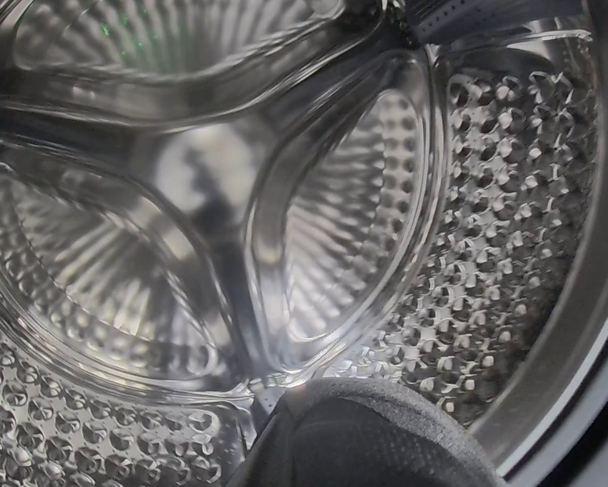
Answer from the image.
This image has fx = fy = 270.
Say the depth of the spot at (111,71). ~168 mm
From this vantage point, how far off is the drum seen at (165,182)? ~196 mm
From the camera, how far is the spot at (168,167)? ~194 mm
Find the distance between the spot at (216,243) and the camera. ~220 mm
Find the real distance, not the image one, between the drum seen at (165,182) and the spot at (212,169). ~39 mm
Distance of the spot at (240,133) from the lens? ~205 mm
